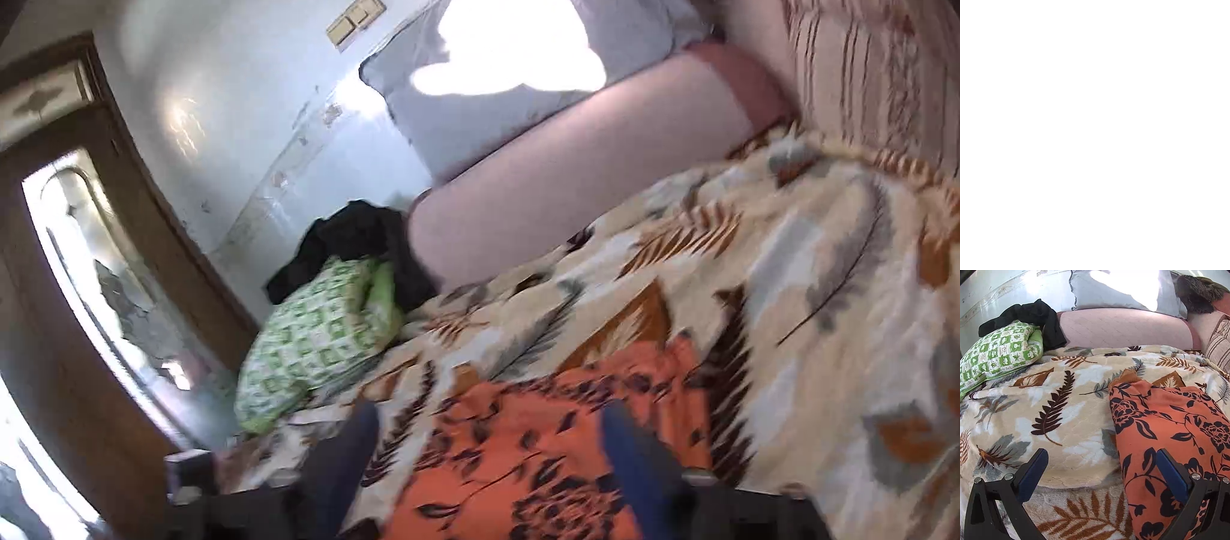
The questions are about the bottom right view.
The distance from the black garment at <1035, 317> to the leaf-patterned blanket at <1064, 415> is 19.1in.
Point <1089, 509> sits 4.7in from the camera.
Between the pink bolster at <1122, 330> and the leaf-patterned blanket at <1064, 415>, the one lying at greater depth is the pink bolster.
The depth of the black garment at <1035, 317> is 16.4in.
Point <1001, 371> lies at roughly 14.0in from the camera.
